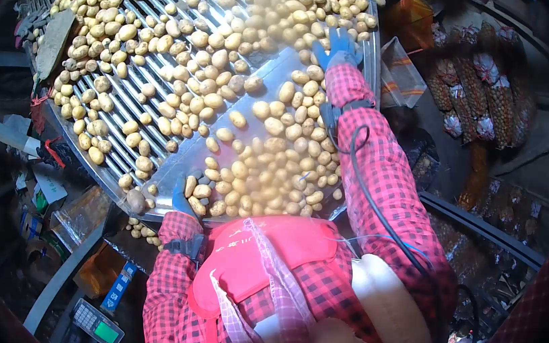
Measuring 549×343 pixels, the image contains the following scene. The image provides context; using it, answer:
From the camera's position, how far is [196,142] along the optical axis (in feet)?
1.730

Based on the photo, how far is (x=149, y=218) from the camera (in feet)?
1.660

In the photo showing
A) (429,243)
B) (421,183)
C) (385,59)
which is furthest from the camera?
(421,183)

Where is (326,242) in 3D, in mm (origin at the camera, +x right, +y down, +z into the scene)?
(70, 96, 262)

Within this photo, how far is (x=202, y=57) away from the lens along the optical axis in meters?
0.433

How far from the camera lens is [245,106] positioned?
51.4 centimetres

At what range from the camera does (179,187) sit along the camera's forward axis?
1.587ft

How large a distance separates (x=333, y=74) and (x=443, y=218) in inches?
71.70

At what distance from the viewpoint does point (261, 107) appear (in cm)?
50.0

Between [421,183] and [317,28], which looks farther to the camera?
[421,183]

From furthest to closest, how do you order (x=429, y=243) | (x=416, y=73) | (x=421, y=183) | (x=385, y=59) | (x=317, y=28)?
(x=421, y=183) → (x=385, y=59) → (x=416, y=73) → (x=317, y=28) → (x=429, y=243)

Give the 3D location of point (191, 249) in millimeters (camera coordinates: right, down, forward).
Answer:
(-192, 182, 427)

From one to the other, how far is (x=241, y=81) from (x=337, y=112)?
24.1 cm

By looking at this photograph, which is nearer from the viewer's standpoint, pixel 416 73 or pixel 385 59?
pixel 416 73

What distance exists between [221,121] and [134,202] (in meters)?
0.335

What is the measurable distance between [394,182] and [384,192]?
22 mm

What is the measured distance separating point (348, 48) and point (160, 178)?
632 millimetres

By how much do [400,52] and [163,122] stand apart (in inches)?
39.07

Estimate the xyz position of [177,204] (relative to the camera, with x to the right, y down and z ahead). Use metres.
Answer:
(-0.242, 0.084, 0.477)

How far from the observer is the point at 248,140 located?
21.47 inches

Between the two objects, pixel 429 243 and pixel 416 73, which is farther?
pixel 416 73

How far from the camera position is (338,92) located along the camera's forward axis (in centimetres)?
41.1

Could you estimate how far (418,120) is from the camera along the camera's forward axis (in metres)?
1.390
